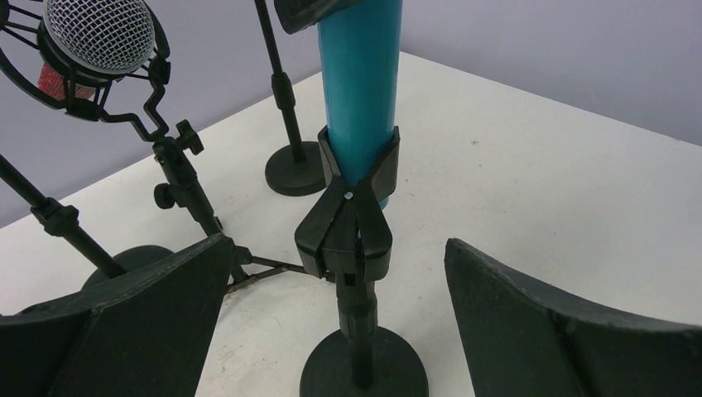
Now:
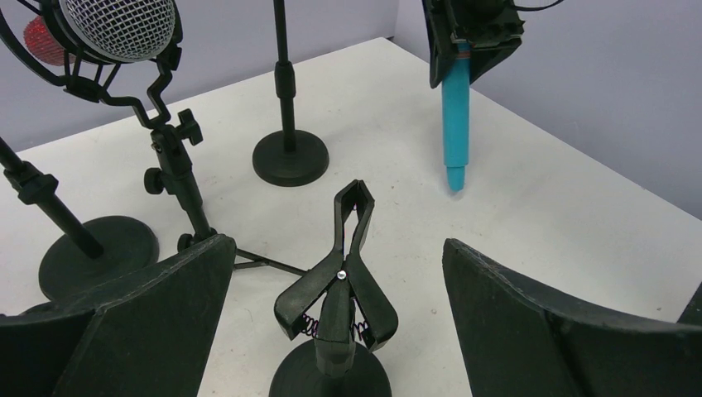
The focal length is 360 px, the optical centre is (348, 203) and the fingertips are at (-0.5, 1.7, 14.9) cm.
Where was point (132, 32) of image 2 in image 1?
[112, 41]
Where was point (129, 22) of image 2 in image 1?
[108, 31]
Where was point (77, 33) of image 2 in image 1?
[66, 53]
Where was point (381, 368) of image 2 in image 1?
[413, 352]
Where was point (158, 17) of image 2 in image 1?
[135, 24]
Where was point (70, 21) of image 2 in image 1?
[58, 42]
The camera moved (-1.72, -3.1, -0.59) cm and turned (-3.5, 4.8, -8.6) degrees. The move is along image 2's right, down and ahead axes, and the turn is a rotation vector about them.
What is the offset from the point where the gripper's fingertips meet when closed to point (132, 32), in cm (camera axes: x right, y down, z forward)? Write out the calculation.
In image 1: (112, 41)
Lens distortion: small
Without the rotation = (112, 41) rotated by (3.5, -4.8, 8.6) degrees = (89, -37)
Shift in y = -37 - 32 = -69 px
Pixels from centre = -37 - 203 = -240 px
Depth = (focal length * move down - pixels from centre * move ahead) / shift = (360 * (-3.1) - (-240) * (-0.59)) / (-69) = (-1116 - 141.6) / (-69) = -1257.6 / (-69) = 18.2 cm
Right of the camera: about -11.1 cm
Down from the camera: about -8.8 cm
Offset = (right, down, depth) - fingertips = (-11.1, -8.8, 18.2) - (-0.5, 1.7, 14.9) = (-10.6, -10.5, 3.3) cm
Between the fingers? no
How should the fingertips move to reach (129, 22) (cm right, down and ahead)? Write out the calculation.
In image 1: (108, 31)
Lens distortion: small
Without the rotation = (108, 31) rotated by (3.5, -4.8, 8.6) degrees = (86, -49)
Shift in y = -49 - 22 = -71 px
Pixels from centre = -49 - 203 = -252 px
Depth = (focal length * move down - pixels from centre * move ahead) / shift = (360 * (-3.1) - (-252) * (-0.59)) / (-71) = (-1116 - 148.68) / (-71) = -1264.68 / (-71) = 17.8 cm
Right of the camera: about -11.0 cm
Down from the camera: about -9.0 cm
Offset = (right, down, depth) - fingertips = (-11.0, -9.0, 17.8) - (-0.5, 1.7, 14.9) = (-10.5, -10.7, 2.9) cm
Between the fingers? no
